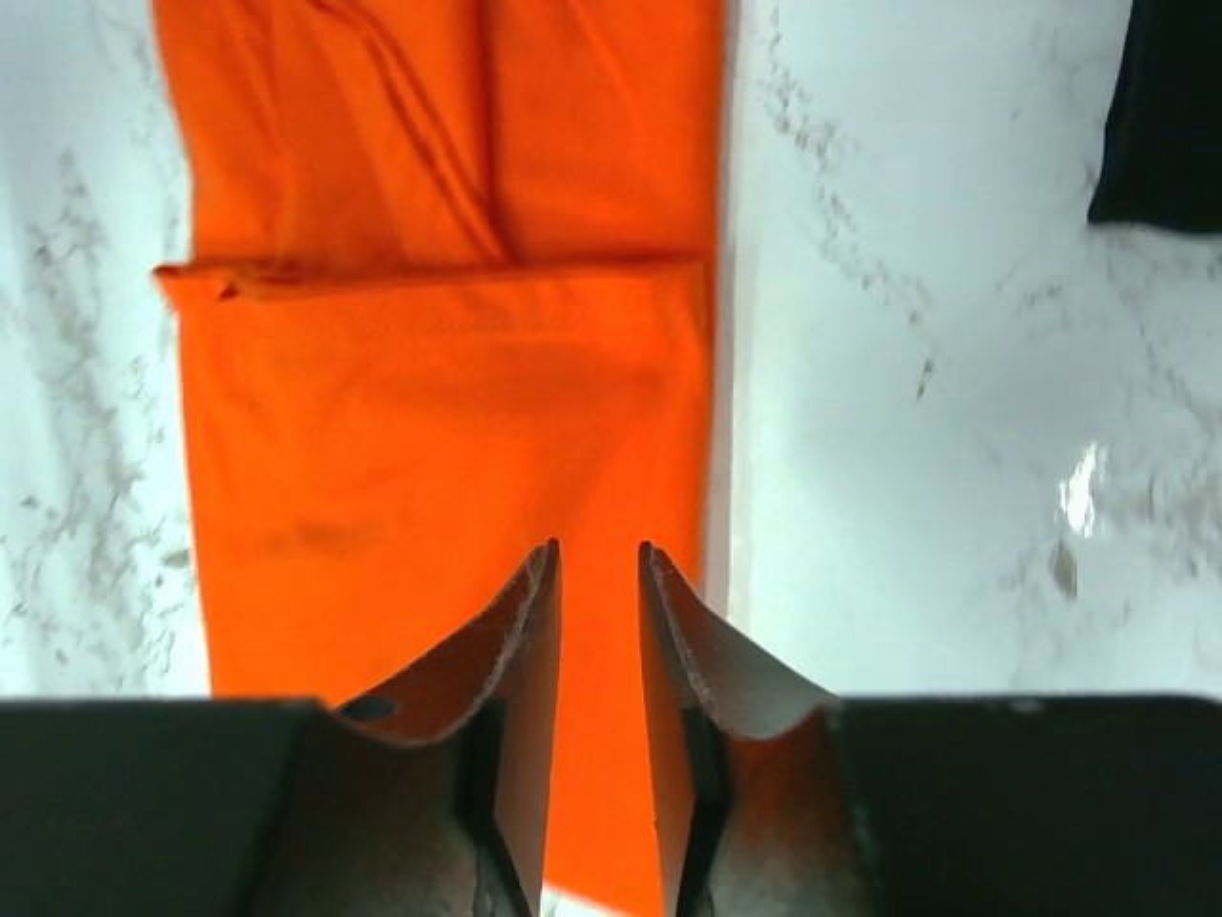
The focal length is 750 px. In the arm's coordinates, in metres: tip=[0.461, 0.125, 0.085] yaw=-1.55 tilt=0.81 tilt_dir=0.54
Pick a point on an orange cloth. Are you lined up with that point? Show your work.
Orange cloth: at (443, 295)
Where the gripper would land, going straight down: (715, 493)
Offset right in the picture ≈ -0.072 m
Offset up in the picture ≈ 0.056 m
Picture right, in the arm's axes = (cos(yaw), sin(yaw)) = (cos(-1.55), sin(-1.55)) = (0.021, -1.000)
Picture up, in the arm's axes = (-sin(yaw), cos(yaw)) = (1.000, 0.021)
Move = offset right × picture right + offset up × picture up = -0.072 × (0.021, -1.000) + 0.056 × (1.000, 0.021) = (0.054, 0.073) m
Goal = tip + move = (0.461, 0.125) + (0.054, 0.073) = (0.515, 0.198) m
Distance to move = √(0.054² + 0.073²) = 0.091 m
Lined up (within 0.02 m)? 0.091 ≥ 0.02, so no
